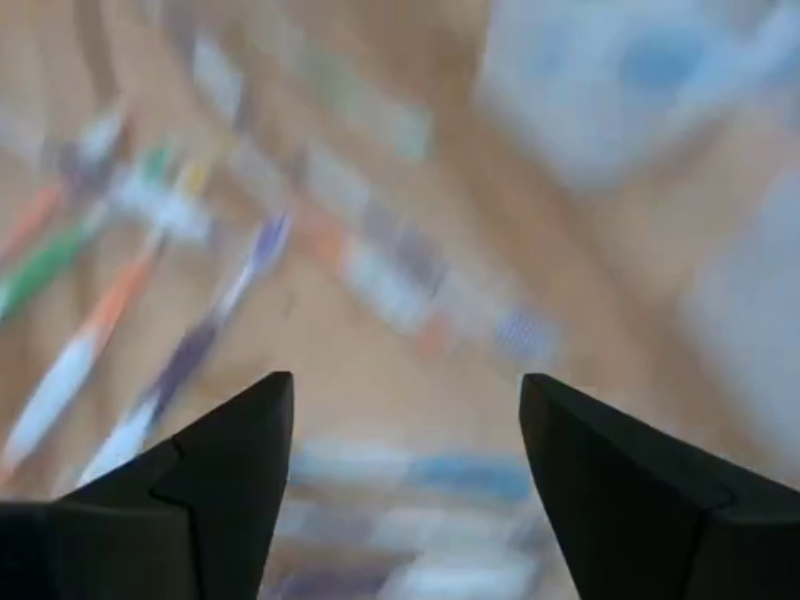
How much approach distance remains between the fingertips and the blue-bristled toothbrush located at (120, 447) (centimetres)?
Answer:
9.1
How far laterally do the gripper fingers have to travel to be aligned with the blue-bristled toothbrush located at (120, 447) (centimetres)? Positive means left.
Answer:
10.8
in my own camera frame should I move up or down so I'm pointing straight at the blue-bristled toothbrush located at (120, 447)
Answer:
down
